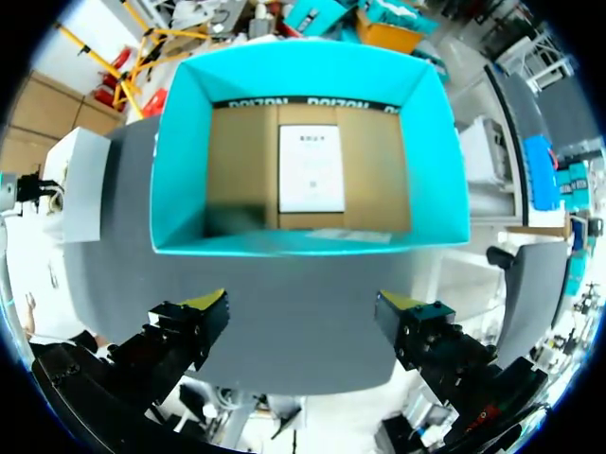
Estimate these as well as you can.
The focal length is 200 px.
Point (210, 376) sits 35.0 cm from the camera.
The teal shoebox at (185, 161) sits 26.3 cm from the camera.
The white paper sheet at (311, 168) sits 34.6 cm from the camera.
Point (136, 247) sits 34.6 cm from the camera.
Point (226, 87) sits 28.0 cm from the camera.
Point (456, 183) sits 21.3 cm from the camera.
